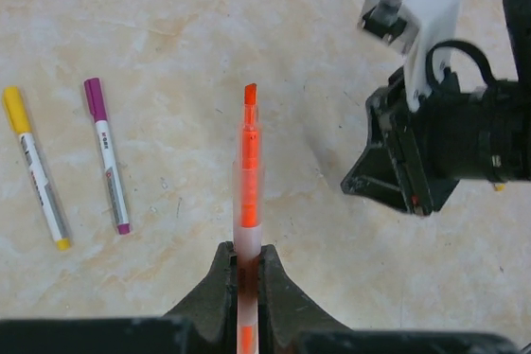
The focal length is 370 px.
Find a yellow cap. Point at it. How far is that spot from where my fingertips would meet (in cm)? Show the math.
Where the fingertips would meet: at (251, 254), depth ≈ 14.9 cm
Yellow cap: at (11, 97), depth ≈ 29.9 cm
Ahead = object depth - fingertip depth = 29.9 - 14.9 = 15.0 cm
Right of the fingertips ≈ -19.5 cm
Down from the fingertips ≈ -10.9 cm
Straight-line distance = √(ahead² + right² + down²) = √(15.0² + (-19.5)² + (-10.9)²) = 26.9 cm
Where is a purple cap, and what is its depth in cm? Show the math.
Pixel: (94, 83)
Edge pixels: (91, 79), (99, 120)
Span in pixels = √((99 - 91)² + (120 - 79)²) = 42 px
Actual span ≈ 3.8 cm
Depth = focal length × actual span / span in pixels = 370 × 3.8 / 42 = 33.5 cm
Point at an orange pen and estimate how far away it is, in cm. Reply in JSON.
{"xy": [249, 163], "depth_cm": 10.7}
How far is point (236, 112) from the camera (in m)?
0.365
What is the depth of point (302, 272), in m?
0.351
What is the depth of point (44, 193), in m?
0.291
